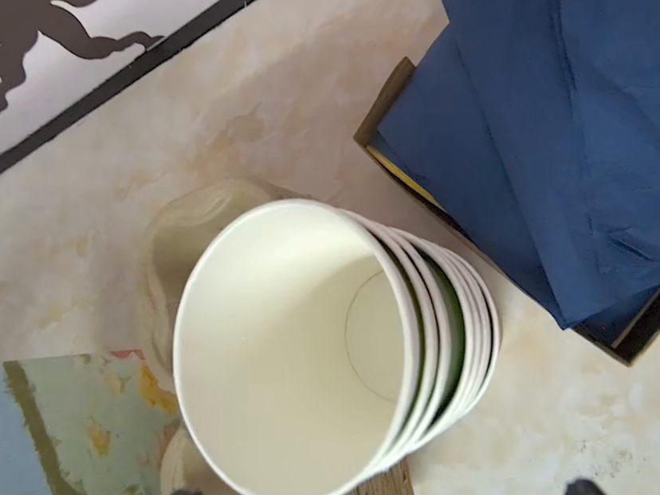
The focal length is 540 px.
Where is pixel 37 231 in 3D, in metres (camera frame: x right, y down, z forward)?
(-0.287, -0.017, 0.562)

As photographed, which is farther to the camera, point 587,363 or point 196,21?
point 196,21

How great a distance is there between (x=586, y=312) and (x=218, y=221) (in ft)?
0.671

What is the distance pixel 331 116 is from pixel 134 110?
8.35 inches

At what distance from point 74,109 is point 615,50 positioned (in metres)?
0.526

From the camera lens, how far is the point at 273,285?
223 mm

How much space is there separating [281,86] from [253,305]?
272 mm

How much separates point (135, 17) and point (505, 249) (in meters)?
0.414

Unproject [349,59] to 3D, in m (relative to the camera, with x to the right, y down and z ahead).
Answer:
(0.016, -0.142, 0.420)

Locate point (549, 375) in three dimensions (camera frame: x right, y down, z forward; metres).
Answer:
(0.139, 0.075, 0.332)

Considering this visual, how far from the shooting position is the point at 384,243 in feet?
0.584

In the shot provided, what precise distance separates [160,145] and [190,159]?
3.8cm

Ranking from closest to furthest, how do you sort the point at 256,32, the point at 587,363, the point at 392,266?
the point at 392,266
the point at 587,363
the point at 256,32

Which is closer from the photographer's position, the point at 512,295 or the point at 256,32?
the point at 512,295

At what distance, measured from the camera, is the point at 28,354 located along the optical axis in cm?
54.8

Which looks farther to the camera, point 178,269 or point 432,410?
point 178,269

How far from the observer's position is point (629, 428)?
12.18 inches

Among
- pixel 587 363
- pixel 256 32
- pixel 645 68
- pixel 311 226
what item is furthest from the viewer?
pixel 256 32

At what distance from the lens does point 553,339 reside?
332 mm

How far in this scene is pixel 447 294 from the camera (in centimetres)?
20.4

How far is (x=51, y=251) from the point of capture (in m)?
0.550

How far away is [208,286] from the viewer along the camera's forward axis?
0.655 feet

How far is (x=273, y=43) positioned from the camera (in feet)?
1.494
